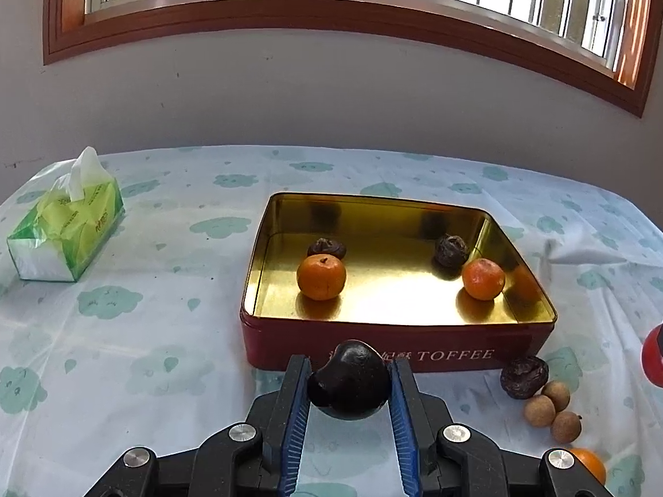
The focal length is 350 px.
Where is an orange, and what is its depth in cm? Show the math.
Pixel: (322, 272)
Edges: (296, 277), (346, 277)
Span in the image = 346 - 296 = 50 px
True span ≈ 4.1 cm
Distance from the camera = focal length · true span / span in the image = 350 · 4.1 / 50 = 28.7 cm
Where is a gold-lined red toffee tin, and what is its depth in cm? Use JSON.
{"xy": [414, 311], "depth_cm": 30.2}
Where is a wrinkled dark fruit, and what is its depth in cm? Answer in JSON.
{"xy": [525, 376], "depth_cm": 22.5}
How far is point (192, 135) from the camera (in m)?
0.66
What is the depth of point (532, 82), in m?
0.64
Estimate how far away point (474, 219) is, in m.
0.37
